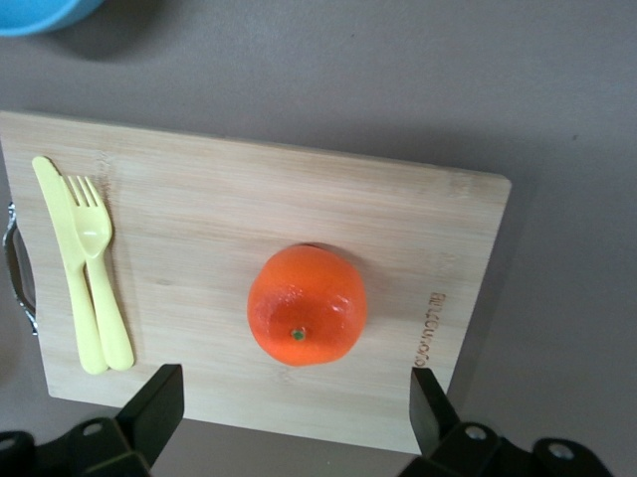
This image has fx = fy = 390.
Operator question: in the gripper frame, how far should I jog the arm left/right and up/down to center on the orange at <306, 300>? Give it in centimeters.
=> Right 0.1 centimeters, up 2.5 centimeters.
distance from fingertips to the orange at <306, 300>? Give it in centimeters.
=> 6.1 centimeters.
